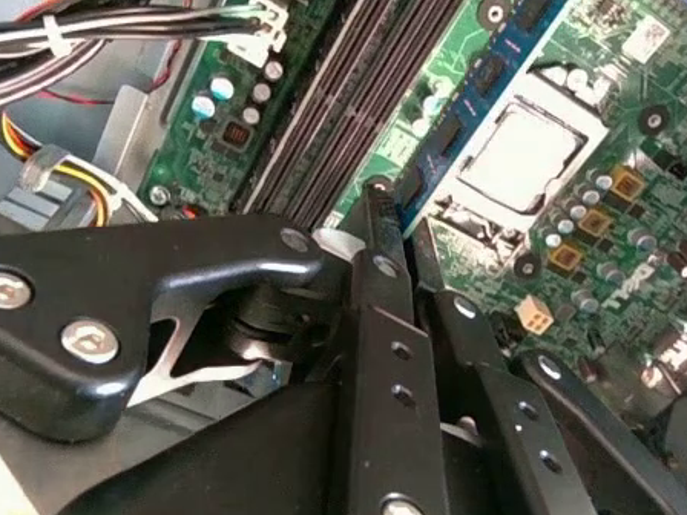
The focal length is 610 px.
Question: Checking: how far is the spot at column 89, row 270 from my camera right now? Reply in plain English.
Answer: In camera coordinates, the spot at column 89, row 270 has a depth of 3.3in.

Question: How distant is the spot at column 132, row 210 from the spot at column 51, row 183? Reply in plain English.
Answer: The spot at column 51, row 183 and the spot at column 132, row 210 sit about 1.2in from each other.

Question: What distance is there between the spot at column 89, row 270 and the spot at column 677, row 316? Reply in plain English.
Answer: Between the spot at column 89, row 270 and the spot at column 677, row 316, the distance is 10.6in.

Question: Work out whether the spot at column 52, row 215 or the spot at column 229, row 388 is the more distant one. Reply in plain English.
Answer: Measured from the camera, the farther of the spot at column 52, row 215 and the spot at column 229, row 388 is the spot at column 229, row 388.

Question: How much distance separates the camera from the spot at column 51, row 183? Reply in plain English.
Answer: The spot at column 51, row 183 has a depth from the camera of 8.3in.

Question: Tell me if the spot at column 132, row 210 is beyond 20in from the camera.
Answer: no

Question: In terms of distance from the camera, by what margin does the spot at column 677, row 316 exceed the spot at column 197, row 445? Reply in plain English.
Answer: From the camera, the spot at column 677, row 316 is more distant than the spot at column 197, row 445 by 8.0in.

